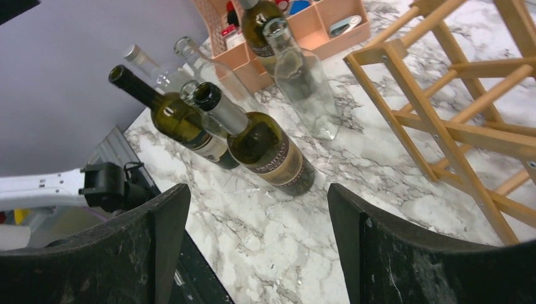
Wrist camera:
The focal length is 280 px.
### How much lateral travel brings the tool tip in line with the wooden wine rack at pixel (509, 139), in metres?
Right 0.193 metres.

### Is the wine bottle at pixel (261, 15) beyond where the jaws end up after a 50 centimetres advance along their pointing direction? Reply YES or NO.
NO.

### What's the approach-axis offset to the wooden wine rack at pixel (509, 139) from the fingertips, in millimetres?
63 millimetres.

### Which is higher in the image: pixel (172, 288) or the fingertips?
The fingertips.

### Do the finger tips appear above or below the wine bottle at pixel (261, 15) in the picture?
Below.

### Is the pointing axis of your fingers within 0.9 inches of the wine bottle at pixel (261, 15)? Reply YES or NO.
NO.

